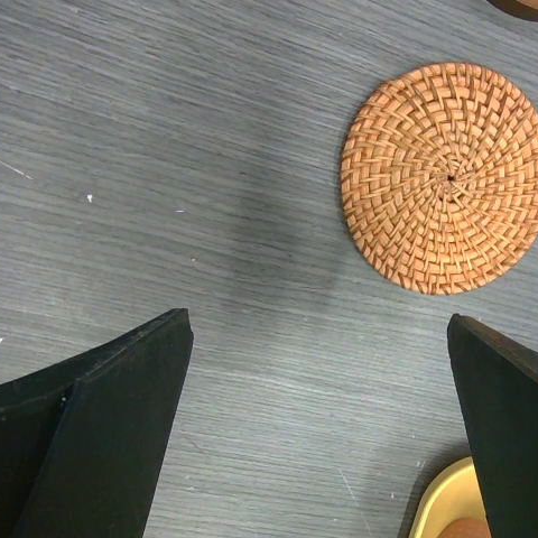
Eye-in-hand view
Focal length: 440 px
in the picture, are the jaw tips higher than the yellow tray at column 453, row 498 Yes.
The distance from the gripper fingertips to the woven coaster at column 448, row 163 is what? 4.1 inches.
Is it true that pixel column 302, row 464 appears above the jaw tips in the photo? No.
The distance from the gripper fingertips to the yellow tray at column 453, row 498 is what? 5.9 inches.
